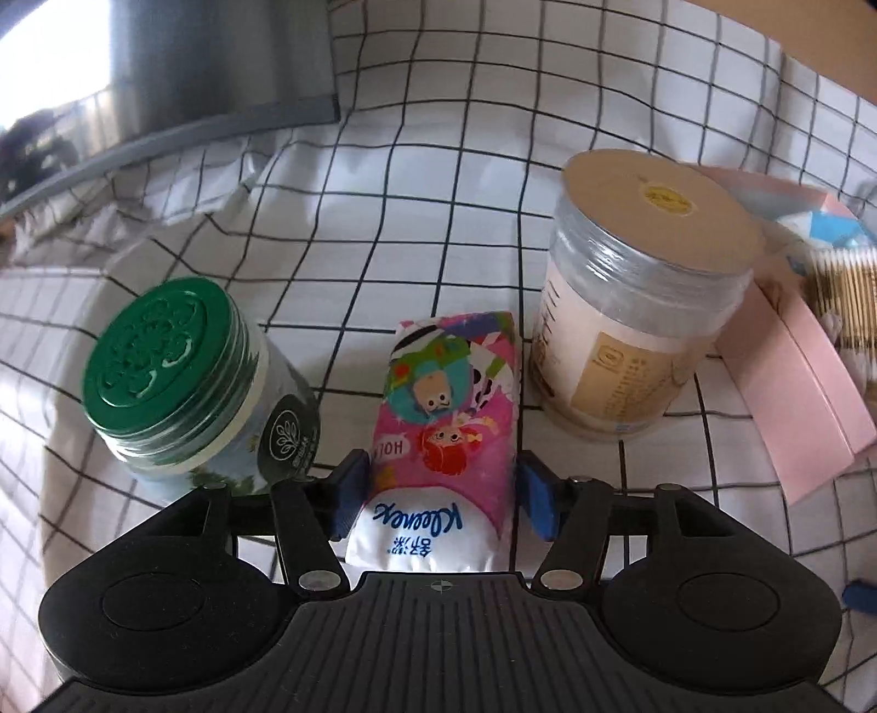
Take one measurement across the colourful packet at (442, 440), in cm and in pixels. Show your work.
Physical span ~ 4.9 cm
Endpoints: (374, 436), (514, 445)
Apparent span = sqrt((514 - 374)**2 + (445 - 436)**2) = 140 px
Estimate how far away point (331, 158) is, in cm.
26.2
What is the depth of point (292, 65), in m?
0.166
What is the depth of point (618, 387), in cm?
13.3
